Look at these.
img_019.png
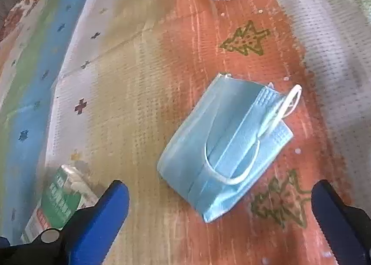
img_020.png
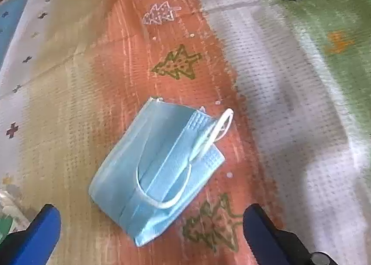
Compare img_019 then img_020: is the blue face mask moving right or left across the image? Left.
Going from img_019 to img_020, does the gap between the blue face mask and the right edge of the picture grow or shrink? Grow.
